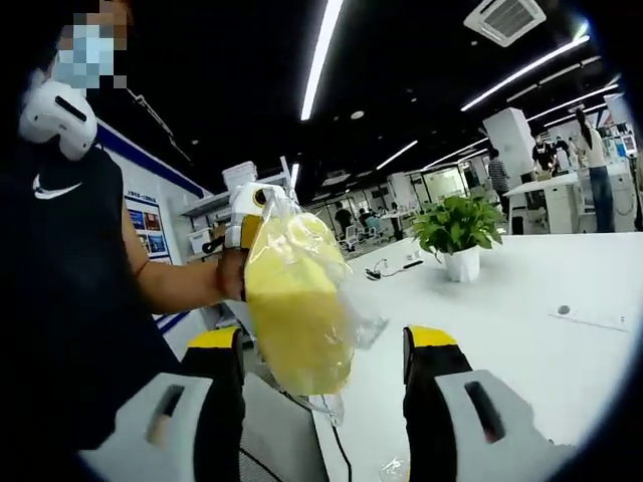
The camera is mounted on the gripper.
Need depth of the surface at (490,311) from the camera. ~0.417 m
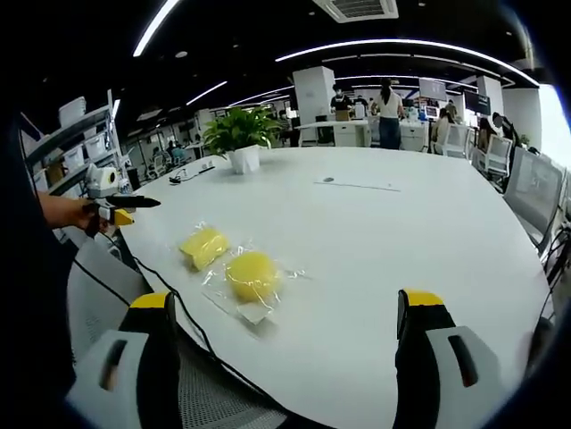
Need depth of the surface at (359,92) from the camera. ~5.568 m
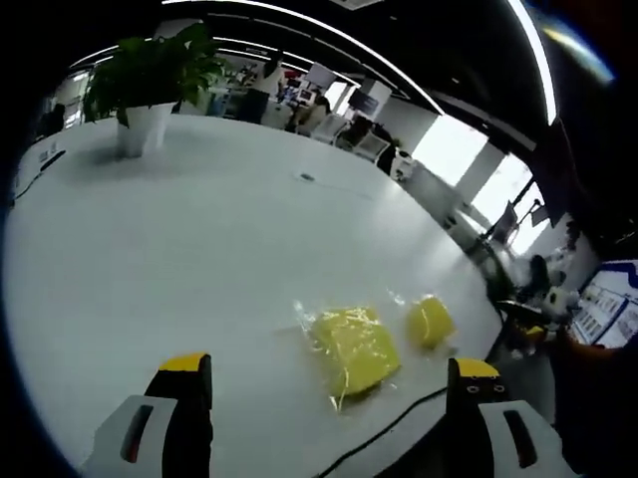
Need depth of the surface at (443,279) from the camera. ~0.499 m
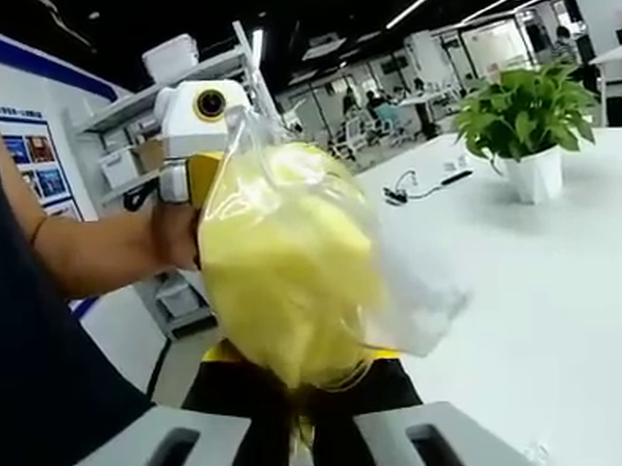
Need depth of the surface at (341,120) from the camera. ~5.641 m
